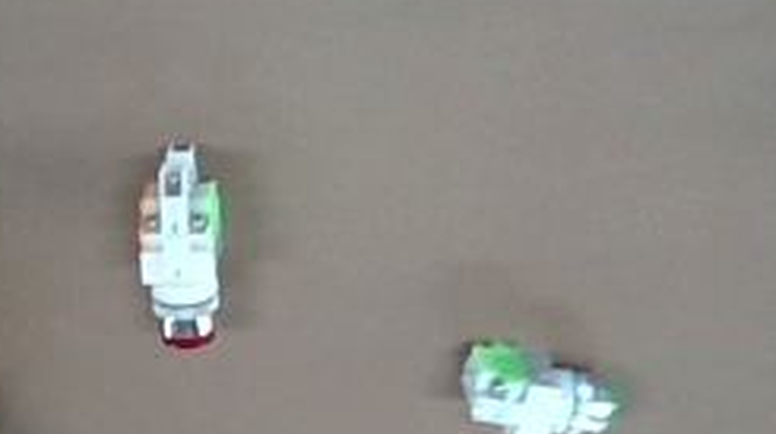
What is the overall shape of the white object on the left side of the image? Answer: It has an elongated shape with a narrow projection at its upper end.
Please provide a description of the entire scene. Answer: Two predominantly white components rest on a plain grey-brown surface, one on the left and the other near the bottom edge, where it is partly cut off. The left one has orange and green sides and a dark red end, while the other has a bright green part on top. The image is somewhat blurry, and much of the surface is empty.
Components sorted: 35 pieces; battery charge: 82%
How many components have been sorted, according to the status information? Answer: 35 pieces
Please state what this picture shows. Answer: The picture shows two mostly white components with coloured parts lying on a plain brownish surface.
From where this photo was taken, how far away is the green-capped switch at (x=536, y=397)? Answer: About 51.3 cm.
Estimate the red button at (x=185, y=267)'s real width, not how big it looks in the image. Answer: 3.2 cm or so.
